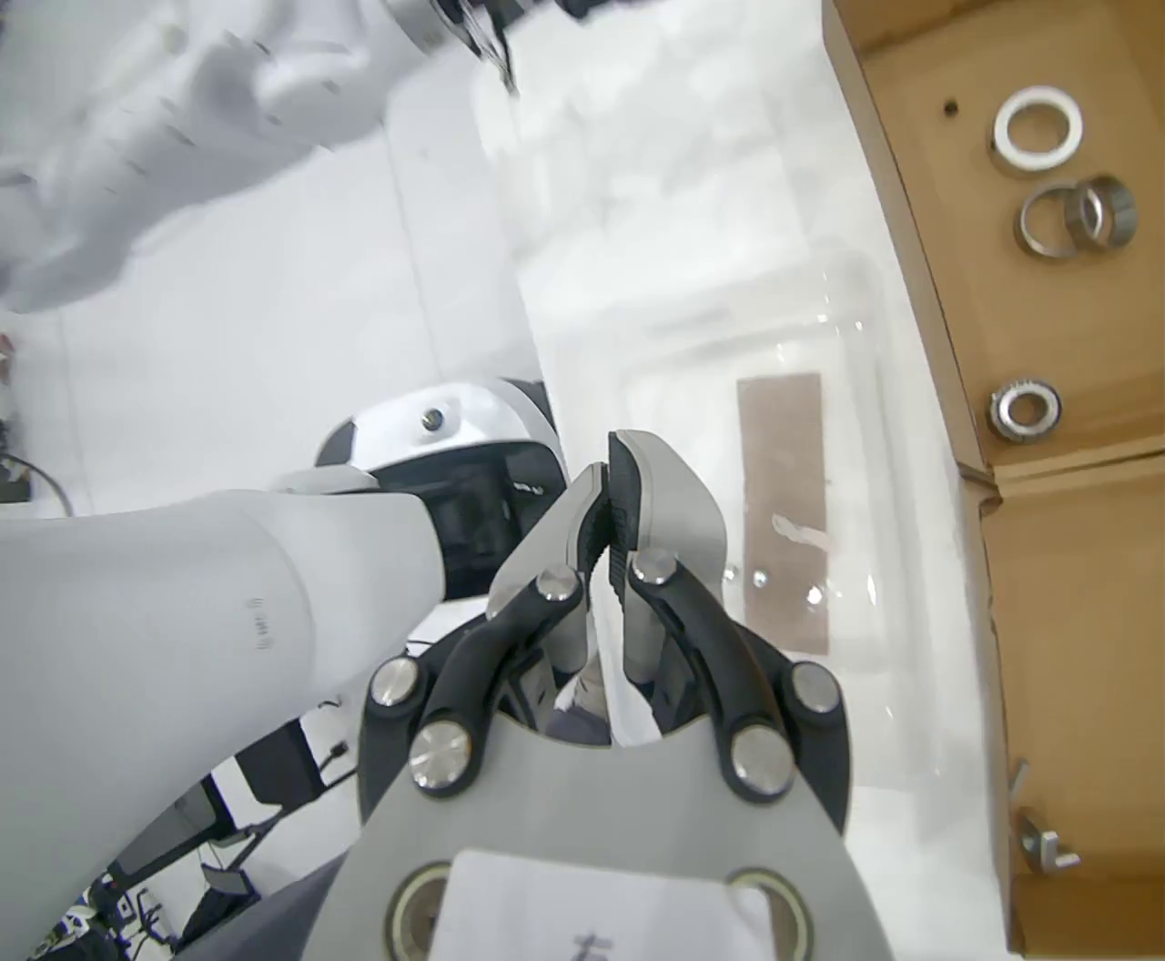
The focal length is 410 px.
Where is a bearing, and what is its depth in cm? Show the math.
Pixel: (1027, 409)
Endpoints: (1025, 379), (1025, 443)
Size in the image = 443 - 379 = 64 px
Real size ~ 4.1 cm
Depth = focal length * real size / size in the image = 410 * 4.1 / 64 = 26.3 cm
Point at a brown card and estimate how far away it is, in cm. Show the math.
Pixel: (783, 454)
Endpoints: (743, 514), (827, 512)
Size in the image = sqrt((827 - 743)**2 + (514 - 512)**2) = 84 px
Real size ~ 6.4 cm
Depth = focal length * real size / size in the image = 410 * 6.4 / 84 = 31.2 cm
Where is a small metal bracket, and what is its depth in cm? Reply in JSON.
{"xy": [1048, 848], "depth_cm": 26.7}
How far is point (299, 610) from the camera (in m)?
0.354
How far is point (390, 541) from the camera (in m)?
0.442
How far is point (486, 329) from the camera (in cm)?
116.9
